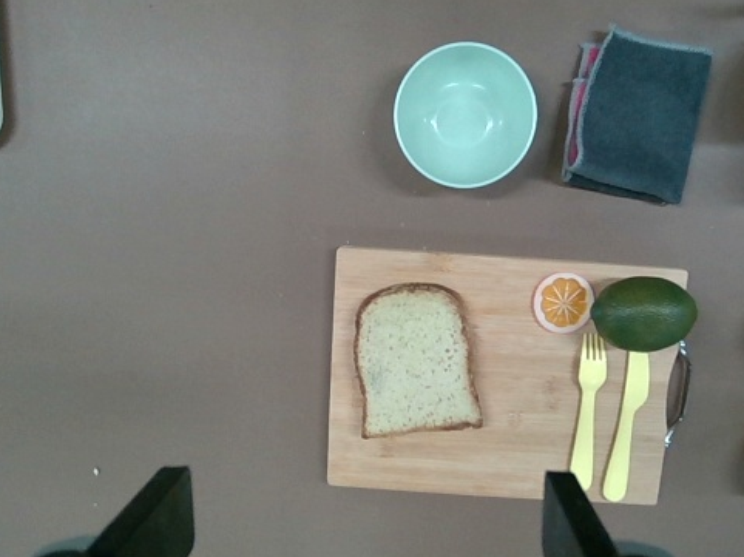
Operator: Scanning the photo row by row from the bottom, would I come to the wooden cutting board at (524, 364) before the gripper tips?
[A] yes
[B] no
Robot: B
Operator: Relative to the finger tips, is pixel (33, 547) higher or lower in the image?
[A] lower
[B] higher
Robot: A
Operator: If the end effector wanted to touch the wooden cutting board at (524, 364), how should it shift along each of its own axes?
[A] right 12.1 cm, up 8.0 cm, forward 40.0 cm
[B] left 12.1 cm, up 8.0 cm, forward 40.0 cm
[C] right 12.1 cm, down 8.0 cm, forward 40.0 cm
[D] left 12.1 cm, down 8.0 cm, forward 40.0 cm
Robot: C
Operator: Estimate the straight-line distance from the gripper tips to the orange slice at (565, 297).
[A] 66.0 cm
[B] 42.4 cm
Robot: B
